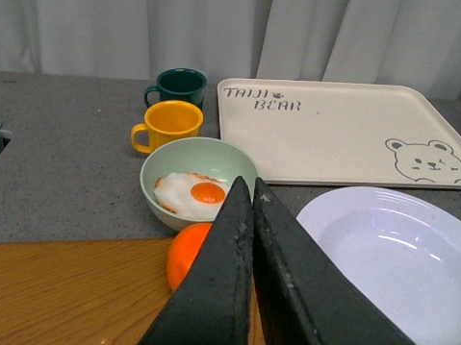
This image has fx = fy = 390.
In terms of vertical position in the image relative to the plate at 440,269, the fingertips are further up.
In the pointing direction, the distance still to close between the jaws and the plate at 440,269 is 18.9 cm.
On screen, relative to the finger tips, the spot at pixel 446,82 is higher.
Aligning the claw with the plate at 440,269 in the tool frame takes 23.4 cm right and 27.0 cm down.
